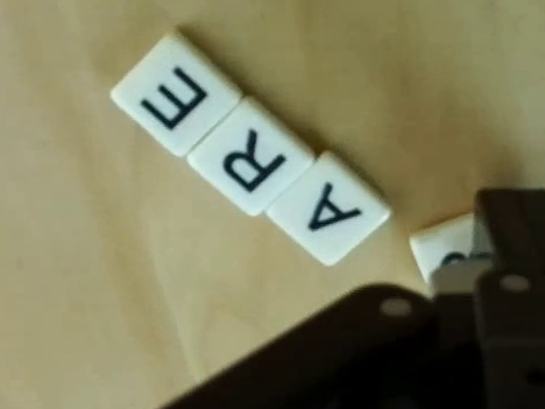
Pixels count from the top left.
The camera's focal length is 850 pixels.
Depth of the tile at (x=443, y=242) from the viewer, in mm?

170 mm.

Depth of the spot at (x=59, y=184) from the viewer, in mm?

178 mm.

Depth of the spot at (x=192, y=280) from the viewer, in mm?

185 mm.

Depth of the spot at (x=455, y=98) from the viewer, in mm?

158 mm.

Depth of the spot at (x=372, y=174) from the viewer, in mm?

168 mm.

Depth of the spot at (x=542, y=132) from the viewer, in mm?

159 mm.

